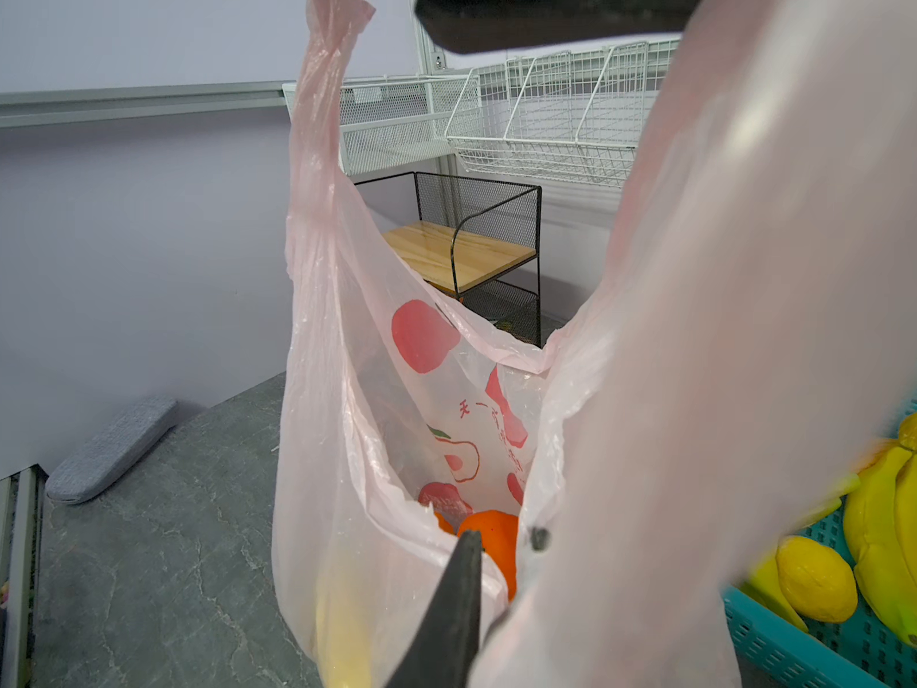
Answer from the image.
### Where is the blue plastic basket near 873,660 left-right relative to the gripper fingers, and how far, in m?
Right 0.277 meters.

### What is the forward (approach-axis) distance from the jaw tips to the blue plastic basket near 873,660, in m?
Around 0.088 meters.

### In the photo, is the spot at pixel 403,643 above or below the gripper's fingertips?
Below.

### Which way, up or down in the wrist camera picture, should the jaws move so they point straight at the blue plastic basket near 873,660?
Down.

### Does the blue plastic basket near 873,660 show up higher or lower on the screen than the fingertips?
Lower.

